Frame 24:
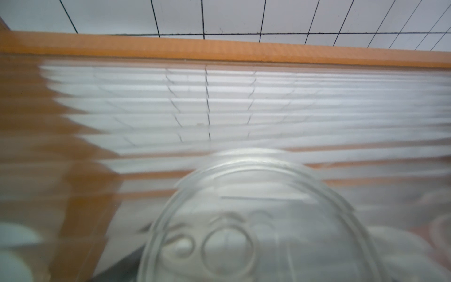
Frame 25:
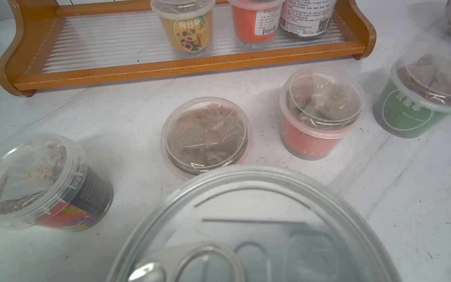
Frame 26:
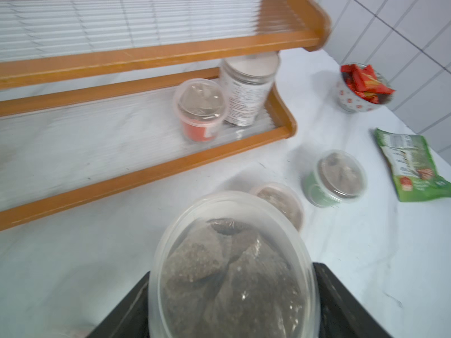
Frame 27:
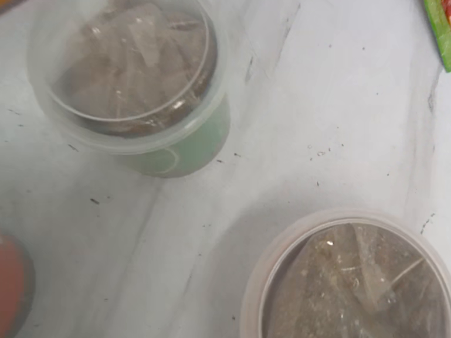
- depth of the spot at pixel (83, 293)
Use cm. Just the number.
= 19.5
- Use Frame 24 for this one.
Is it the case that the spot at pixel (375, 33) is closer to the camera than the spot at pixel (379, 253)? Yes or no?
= no
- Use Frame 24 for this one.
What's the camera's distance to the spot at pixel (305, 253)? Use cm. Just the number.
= 10.2
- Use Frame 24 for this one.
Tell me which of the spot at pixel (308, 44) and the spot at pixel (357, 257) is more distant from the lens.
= spot at pixel (308, 44)
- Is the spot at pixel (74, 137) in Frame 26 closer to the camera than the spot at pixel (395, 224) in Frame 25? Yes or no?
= no
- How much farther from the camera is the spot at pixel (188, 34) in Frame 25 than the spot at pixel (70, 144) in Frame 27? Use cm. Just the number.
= 4.2
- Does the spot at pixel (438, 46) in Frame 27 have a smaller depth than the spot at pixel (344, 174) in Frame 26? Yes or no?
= yes
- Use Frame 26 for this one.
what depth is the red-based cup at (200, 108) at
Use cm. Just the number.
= 25.7
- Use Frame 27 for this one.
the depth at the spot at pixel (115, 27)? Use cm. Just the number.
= 16.1
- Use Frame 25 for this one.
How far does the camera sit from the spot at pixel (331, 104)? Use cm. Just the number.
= 17.4
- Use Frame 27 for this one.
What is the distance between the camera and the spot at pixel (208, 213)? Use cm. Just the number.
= 19.8
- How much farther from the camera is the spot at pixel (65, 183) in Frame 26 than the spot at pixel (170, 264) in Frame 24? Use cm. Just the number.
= 16.3
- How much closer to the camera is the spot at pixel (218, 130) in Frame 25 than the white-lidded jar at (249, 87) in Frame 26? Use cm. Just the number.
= 9.4
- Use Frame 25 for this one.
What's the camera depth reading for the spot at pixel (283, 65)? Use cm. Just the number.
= 29.0
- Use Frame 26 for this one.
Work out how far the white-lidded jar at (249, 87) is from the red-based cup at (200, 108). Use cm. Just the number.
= 7.2
